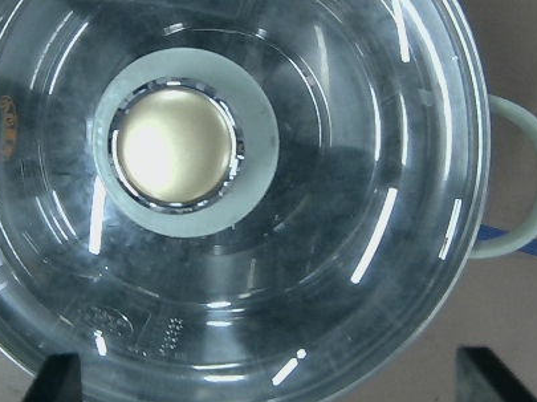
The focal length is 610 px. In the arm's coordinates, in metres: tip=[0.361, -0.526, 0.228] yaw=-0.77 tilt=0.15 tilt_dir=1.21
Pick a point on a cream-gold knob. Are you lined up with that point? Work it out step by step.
Cream-gold knob: pixel (175, 141)
Where the gripper would land: (260, 245)
Gap right in the picture ≈ -0.027 m
Gap up in the picture ≈ 0.060 m
Picture right, in the arm's axes = (cos(yaw), sin(yaw)) = (cos(-0.77), sin(-0.77)) = (0.718, -0.696)
Picture up, in the arm's axes = (-sin(yaw), cos(yaw)) = (0.696, 0.718)
Move = gap right × picture right + gap up × picture up = -0.027 × (0.718, -0.696) + 0.060 × (0.696, 0.718) = (0.022, 0.062) m
New position = tip + move = (0.361, -0.526) + (0.022, 0.062) = (0.383, -0.464) m
Length of the move = √(0.022² + 0.062²) = 0.066 m
Lined up (within 0.02 m)? 0.066 ≥ 0.02, so no
